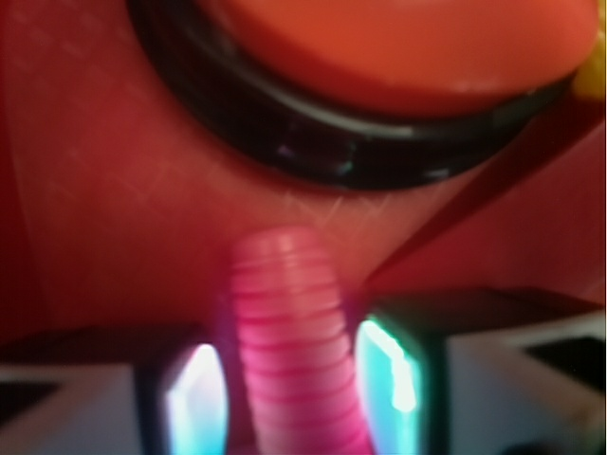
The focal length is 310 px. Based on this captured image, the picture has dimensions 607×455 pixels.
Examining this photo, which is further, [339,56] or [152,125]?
[152,125]

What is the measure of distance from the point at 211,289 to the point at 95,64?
50 mm

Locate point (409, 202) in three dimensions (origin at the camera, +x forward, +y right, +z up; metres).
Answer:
(0.066, 0.026, 0.006)

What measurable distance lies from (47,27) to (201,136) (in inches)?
1.53

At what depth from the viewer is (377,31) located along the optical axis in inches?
1.29

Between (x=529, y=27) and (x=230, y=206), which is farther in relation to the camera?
(x=230, y=206)

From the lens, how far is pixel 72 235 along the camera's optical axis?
0.198ft

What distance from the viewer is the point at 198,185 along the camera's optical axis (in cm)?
6.2

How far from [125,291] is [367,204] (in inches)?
2.08

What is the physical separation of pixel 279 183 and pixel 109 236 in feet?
0.12

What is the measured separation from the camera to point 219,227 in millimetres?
63

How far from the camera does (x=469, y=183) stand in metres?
0.07

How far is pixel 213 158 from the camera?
0.06 meters

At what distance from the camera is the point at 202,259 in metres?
0.06

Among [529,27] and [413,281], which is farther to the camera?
[413,281]

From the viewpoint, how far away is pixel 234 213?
2.49 inches

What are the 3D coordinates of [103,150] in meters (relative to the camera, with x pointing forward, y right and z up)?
(0.060, -0.036, 0.016)

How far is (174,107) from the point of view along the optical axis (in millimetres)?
60

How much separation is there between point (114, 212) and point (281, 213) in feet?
0.11

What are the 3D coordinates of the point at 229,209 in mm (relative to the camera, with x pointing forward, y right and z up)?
(63, -12, 4)
